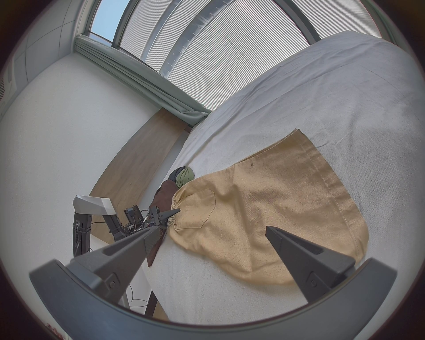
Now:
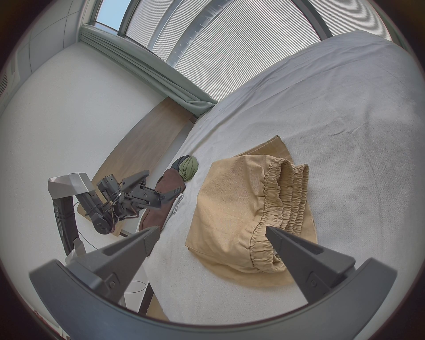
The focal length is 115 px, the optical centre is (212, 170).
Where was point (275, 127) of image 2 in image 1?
[264, 139]
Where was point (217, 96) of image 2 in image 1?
[210, 105]
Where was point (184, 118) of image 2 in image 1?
[179, 128]
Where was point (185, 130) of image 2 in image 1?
[181, 140]
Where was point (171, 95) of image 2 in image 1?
[166, 105]
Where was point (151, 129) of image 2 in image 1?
[147, 140]
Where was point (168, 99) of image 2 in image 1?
[163, 109]
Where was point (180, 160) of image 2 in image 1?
[177, 171]
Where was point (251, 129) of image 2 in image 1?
[242, 141]
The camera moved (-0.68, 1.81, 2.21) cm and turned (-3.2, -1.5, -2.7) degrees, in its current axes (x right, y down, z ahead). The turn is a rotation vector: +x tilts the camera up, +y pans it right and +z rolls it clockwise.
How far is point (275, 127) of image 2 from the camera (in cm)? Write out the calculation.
Same point in image 1: (264, 139)
Lens distortion: too large to triangulate
Depth by eye ~ 26.5 cm
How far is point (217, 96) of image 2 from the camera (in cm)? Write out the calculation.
Same point in image 1: (210, 105)
Lens distortion: too large to triangulate
Depth by eye ~ 114.6 cm
